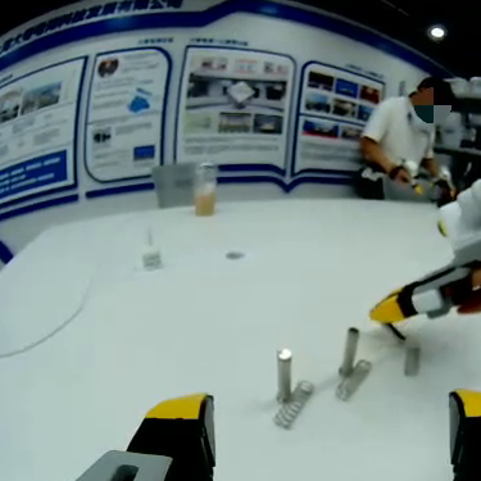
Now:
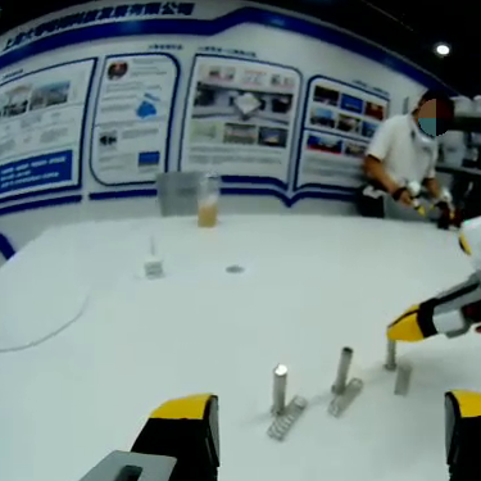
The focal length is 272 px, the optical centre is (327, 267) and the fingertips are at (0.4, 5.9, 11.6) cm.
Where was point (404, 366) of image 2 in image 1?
[412, 345]
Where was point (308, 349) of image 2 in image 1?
[310, 332]
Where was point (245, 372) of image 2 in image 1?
[246, 362]
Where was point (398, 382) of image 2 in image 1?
[407, 362]
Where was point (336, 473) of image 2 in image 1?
[346, 460]
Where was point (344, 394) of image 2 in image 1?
[352, 377]
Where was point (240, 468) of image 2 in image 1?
[244, 459]
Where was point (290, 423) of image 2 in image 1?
[297, 410]
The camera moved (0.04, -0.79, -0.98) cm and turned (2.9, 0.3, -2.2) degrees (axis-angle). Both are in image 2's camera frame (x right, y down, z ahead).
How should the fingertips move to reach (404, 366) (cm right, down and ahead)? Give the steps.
In image 1: (412, 345)
Lens distortion: too large to triangulate
Depth by eye ≈ 33.1 cm
Right of the camera ≈ 10.1 cm
Down from the camera ≈ 12.9 cm
From the fingertips = (right, down, depth) − fingertips = (10.1, 12.9, 33.1) − (0.4, 5.9, 11.6) = (9.7, 7.0, 21.5) cm
Between the fingers? no
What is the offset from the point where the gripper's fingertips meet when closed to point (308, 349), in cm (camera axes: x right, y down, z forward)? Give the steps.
In image 1: (310, 332)
Lens distortion: small
Corrected for the turn = (310, 332) rotated by (-2.9, -0.3, 2.2) degrees = (306, 346)
Shift in y = 346 − 349 = -3 px, too small to triangulate
Depth by eye ≈ 34.6 cm
Right of the camera ≈ -2.5 cm
Down from the camera ≈ 10.7 cm
From the fingertips = (right, down, depth) − fingertips = (-2.5, 10.7, 34.6) − (0.4, 5.9, 11.6) = (-2.9, 4.8, 23.0) cm
Between the fingers? no
